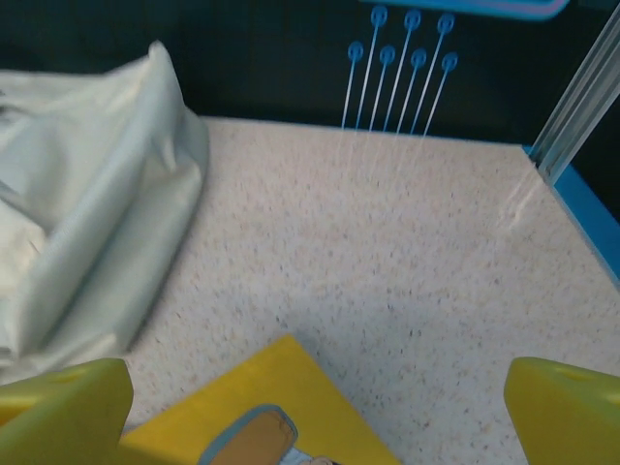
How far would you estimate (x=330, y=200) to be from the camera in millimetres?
380

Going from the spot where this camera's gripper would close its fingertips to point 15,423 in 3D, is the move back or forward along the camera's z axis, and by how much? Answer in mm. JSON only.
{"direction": "back", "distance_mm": 30}

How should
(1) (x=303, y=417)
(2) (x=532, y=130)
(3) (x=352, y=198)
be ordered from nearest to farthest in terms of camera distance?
(1) (x=303, y=417)
(3) (x=352, y=198)
(2) (x=532, y=130)

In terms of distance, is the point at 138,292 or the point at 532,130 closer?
the point at 138,292

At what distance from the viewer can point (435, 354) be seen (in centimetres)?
27.3

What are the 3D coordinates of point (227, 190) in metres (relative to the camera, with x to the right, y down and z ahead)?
(-0.083, -0.045, 0.373)

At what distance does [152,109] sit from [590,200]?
47.8 centimetres

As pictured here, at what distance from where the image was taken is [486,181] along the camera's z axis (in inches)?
16.91

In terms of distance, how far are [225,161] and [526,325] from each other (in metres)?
0.321

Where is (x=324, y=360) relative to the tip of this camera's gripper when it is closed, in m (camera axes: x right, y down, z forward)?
(0.007, 0.051, 0.168)

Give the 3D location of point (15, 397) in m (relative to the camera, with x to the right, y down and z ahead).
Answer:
(-0.057, 0.031, 0.072)

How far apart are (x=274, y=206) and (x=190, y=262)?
9.8 centimetres

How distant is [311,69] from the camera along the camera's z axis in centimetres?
44.3

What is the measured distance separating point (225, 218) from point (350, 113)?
23.5 centimetres

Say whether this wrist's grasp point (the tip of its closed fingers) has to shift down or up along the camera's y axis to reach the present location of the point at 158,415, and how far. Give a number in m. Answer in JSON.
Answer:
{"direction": "down", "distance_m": 0.067}

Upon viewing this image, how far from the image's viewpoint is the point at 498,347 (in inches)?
11.11

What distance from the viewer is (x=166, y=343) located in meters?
0.258

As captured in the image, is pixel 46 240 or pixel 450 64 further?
pixel 450 64

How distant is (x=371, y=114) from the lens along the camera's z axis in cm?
48.5

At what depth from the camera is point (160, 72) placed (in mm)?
330

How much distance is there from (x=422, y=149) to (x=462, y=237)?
0.485 ft

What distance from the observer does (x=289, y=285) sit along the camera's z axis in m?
0.302

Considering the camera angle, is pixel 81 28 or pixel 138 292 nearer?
pixel 138 292

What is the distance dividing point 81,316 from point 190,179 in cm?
14.3

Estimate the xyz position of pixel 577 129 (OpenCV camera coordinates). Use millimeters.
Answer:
(322, -129, 454)

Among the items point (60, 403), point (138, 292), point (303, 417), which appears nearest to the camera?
point (60, 403)

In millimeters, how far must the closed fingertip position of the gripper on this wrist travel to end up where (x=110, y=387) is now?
48
